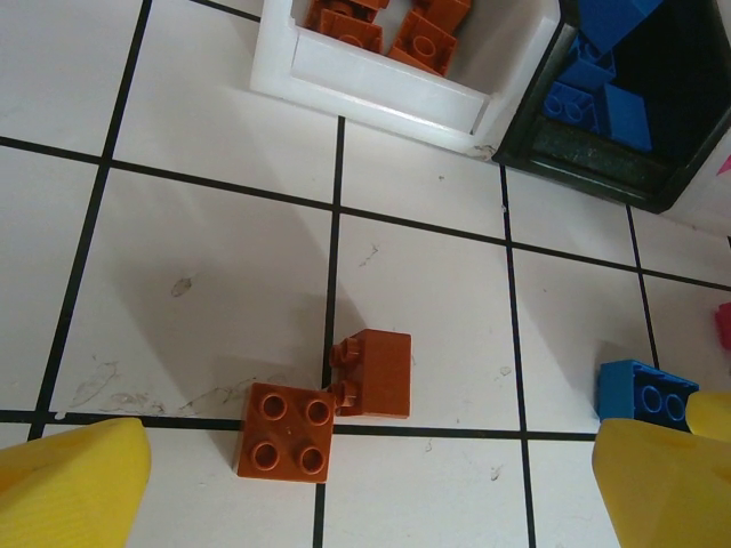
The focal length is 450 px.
Tell me how far into the scene the white tiled table near [173, 252] sits, measured from the camera. Measure in centimeters.

18.3

From where this photo was taken, how far away is the blue lego near [642, 394], in centimeters?

22.2

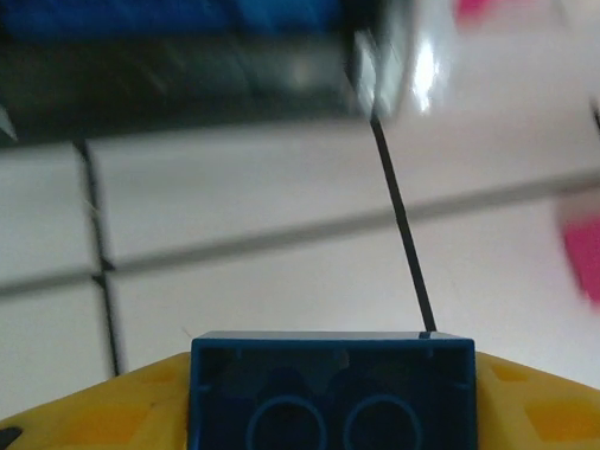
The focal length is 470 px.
Tell me how far into the scene the blue brick near [331, 411] sits, measured from the camera. Measure in centimeters.

7.6

From where this photo was taken, how far away is the black bin near [153, 87], in centimeters?

12.0

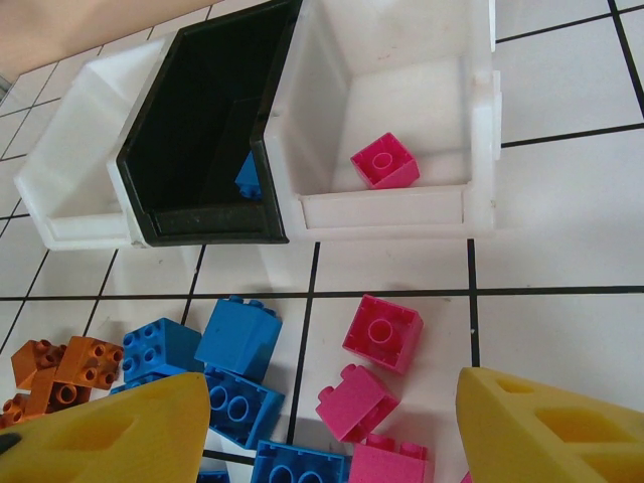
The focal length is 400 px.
Tell me how far into the scene the pink brick near [385, 161] sits, measured from the camera. Measure in centimeters.

25.9

From where this photo was taken, how far away is the black bin near [191, 111], in centimeters?

33.0

